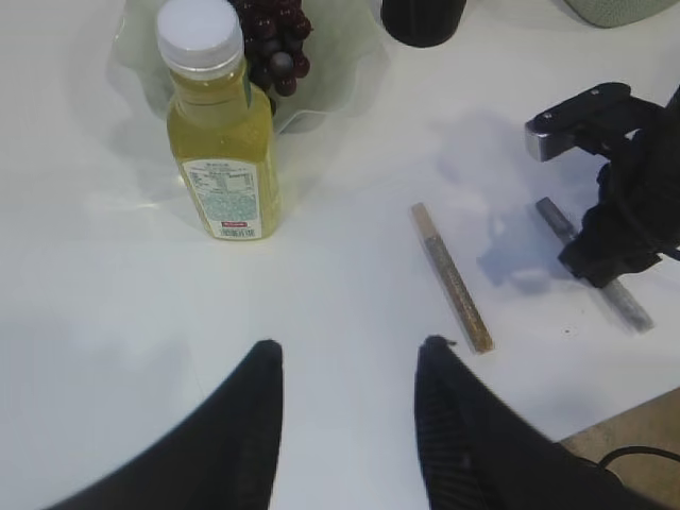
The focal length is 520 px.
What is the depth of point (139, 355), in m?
0.383
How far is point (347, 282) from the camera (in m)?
0.415
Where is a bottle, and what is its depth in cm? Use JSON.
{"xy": [220, 130], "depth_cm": 29.7}
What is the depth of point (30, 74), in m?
0.472
